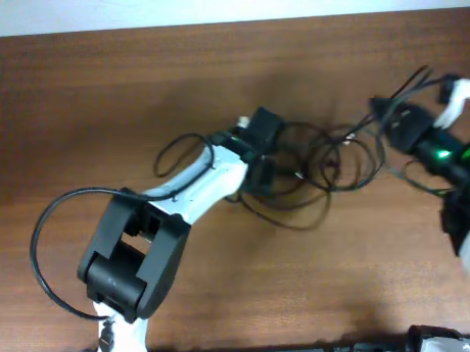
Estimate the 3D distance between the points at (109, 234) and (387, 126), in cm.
42.1
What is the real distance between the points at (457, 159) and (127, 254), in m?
0.446
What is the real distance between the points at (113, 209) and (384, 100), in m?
0.427
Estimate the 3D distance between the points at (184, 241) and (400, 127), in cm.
37.1
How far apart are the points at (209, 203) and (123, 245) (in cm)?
11.9
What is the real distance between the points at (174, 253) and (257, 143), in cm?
29.4
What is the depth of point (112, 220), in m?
0.499
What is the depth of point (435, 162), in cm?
64.1
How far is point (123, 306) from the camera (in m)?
0.509
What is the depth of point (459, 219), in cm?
58.6
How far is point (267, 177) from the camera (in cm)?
84.4
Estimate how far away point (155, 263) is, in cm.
48.8
